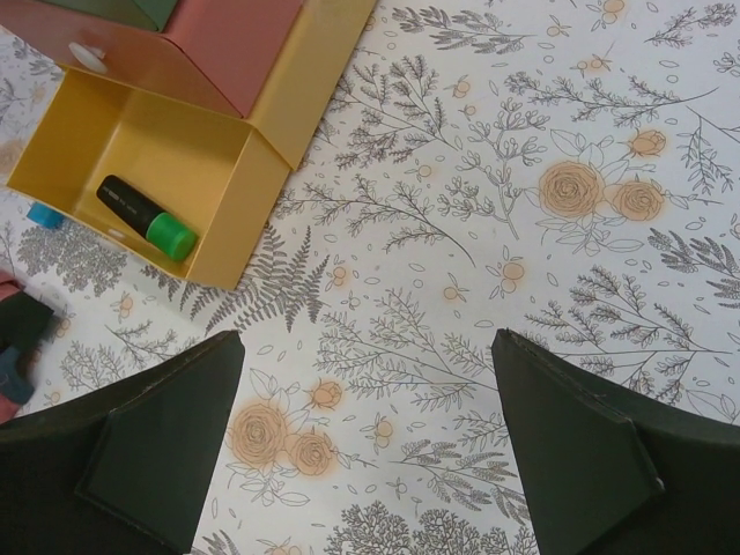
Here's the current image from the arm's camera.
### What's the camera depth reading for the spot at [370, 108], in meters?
~0.343 metres.

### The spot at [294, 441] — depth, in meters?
~0.304 metres.

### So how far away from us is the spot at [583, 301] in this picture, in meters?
~0.278 metres.

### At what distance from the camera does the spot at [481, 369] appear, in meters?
~0.284 metres.

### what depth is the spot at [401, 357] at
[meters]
~0.298 metres.

